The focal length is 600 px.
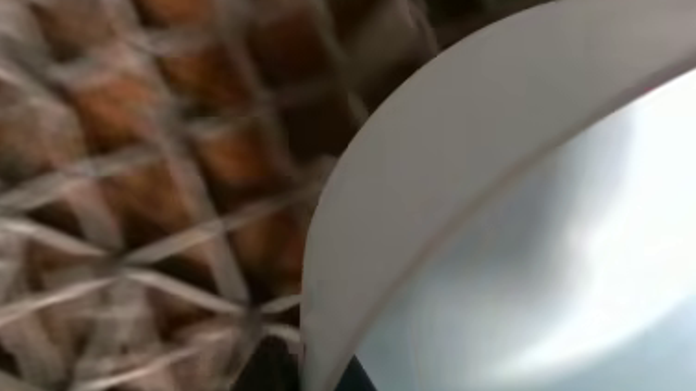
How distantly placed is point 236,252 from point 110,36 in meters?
0.098

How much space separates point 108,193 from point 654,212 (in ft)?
0.586

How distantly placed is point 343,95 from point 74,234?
0.118m

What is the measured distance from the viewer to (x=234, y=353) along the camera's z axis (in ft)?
0.755

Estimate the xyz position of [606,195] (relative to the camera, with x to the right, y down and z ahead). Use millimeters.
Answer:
(59, 0, 143)

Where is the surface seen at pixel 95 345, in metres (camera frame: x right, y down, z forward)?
(-0.094, 0.055, 0.218)

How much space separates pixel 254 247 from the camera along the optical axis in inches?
9.24

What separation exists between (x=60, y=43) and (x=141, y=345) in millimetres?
119

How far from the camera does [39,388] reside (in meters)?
0.213

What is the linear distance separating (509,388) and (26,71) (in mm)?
196

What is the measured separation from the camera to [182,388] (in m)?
0.225

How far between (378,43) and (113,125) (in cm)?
11.2

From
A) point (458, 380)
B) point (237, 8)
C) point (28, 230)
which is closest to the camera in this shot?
point (458, 380)

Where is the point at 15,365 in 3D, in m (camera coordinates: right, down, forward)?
(-0.120, 0.062, 0.211)

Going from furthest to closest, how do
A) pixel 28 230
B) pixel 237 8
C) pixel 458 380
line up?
pixel 237 8 > pixel 28 230 > pixel 458 380

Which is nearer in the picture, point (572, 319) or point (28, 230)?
point (572, 319)

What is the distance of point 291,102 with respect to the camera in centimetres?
24.1

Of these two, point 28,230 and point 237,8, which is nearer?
point 28,230

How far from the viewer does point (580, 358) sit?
151 mm

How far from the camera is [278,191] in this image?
23.8 cm

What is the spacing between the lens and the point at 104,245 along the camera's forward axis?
0.220 metres

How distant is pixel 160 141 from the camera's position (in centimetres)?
22.7

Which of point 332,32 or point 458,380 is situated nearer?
point 458,380
